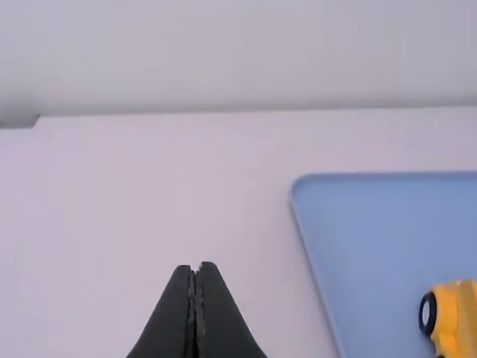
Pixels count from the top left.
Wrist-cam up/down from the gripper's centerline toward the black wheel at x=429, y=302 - down
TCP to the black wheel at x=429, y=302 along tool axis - 133 mm
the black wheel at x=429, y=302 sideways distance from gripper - 164 mm to the right
